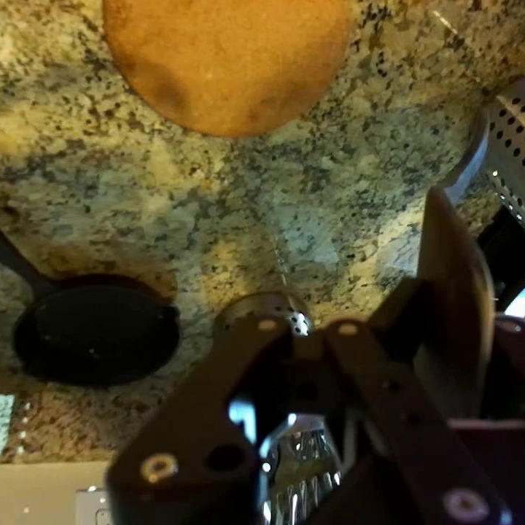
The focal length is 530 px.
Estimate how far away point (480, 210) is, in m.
0.606
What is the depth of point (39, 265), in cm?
49.7
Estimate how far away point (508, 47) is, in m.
0.477
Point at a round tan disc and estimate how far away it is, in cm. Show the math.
Position in the image: (231, 63)
Edge pixels: (119, 68), (338, 68)
Size in the image = 338 − 119 = 219 px
Real size ≈ 16.7 cm
Distance = focal length × real size ÷ size in the image = 530 × 16.7 ÷ 219 = 40.4 cm
